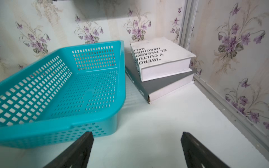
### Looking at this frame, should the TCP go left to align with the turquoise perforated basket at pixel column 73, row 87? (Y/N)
Y

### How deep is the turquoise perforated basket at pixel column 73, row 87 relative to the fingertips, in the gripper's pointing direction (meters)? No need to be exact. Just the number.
0.23

